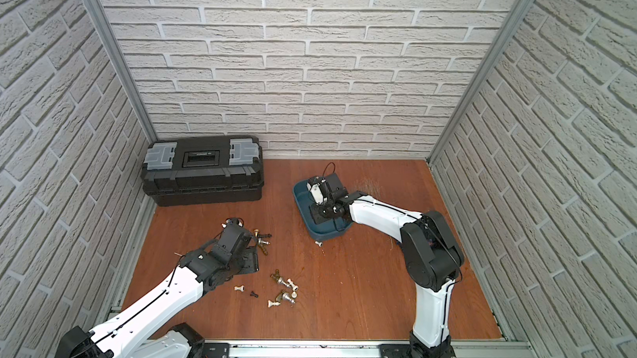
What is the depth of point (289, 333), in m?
0.80
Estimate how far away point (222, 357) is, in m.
0.75
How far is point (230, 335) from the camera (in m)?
0.80
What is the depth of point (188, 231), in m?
1.01
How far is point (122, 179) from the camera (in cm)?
97.1
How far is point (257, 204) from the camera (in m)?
1.07
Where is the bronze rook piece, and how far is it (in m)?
(278, 298), 0.850 m
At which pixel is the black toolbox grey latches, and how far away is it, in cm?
(215, 168), 95.5 cm
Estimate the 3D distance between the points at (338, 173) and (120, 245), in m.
0.85
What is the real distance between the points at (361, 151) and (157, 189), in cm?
84.3
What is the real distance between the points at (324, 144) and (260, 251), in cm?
53.9
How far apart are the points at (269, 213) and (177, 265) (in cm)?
53.1
